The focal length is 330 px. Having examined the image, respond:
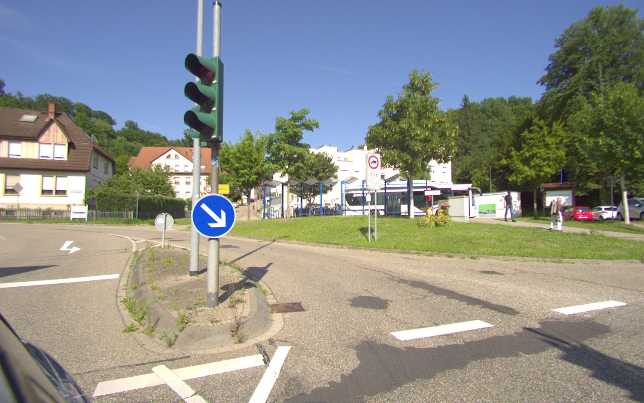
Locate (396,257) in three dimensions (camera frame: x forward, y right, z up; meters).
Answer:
(11.46, 2.71, -1.88)

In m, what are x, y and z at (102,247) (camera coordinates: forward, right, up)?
(13.86, -8.89, -1.87)

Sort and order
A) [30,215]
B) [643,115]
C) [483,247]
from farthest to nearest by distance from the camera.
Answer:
[30,215] > [643,115] > [483,247]

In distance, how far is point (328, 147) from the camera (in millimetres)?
55029

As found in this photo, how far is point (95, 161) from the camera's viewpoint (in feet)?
121

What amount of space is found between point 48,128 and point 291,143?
87.1 feet

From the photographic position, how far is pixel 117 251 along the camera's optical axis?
1235 centimetres

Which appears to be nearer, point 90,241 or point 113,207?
point 90,241

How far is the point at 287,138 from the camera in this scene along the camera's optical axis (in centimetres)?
2165

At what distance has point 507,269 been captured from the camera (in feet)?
28.9

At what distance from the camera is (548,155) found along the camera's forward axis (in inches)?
859

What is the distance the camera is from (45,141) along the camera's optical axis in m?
32.2

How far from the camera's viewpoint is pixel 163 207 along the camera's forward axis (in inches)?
1579

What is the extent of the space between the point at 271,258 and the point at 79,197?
31.0 m

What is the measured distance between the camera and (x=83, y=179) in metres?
33.0

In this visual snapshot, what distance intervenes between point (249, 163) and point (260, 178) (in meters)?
2.17

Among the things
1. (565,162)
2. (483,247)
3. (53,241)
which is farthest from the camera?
(565,162)

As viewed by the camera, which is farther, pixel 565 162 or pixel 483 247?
pixel 565 162

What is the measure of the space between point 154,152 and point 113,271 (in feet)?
241

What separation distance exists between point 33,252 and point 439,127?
1913cm

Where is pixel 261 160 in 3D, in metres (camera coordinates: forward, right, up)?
(24.77, -4.10, 2.84)

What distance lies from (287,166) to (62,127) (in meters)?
27.1

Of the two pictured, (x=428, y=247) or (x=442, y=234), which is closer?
(x=428, y=247)
